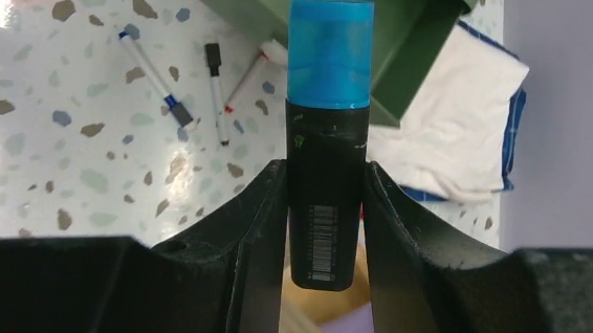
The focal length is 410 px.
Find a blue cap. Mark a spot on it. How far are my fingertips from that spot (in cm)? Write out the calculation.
Where the fingertips would meet: at (325, 169), depth: about 14.9 cm
Blue cap: at (328, 29), depth: about 11.5 cm
Forward = object depth - fingertip depth = 11.5 - 14.9 = -3.4 cm
Right of the fingertips: about 0.1 cm
Down from the fingertips: about -4.3 cm
Straight-line distance = sqrt(forward^2 + right^2 + down^2) = sqrt((-3.4)^2 + 0.1^2 + (-4.3)^2) = 5.5 cm
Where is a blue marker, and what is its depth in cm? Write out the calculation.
Pixel: (181, 115)
Edge pixels: (121, 32), (192, 129)
Size in pixels = sqrt((192 - 121)^2 + (129 - 32)^2) = 120 px
Physical size: about 11.1 cm
Depth = focal length * physical size / size in pixels = 410 * 11.1 / 120 = 37.9 cm
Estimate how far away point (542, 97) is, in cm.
60.3
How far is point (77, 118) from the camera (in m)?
0.367
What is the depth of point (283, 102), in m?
0.461
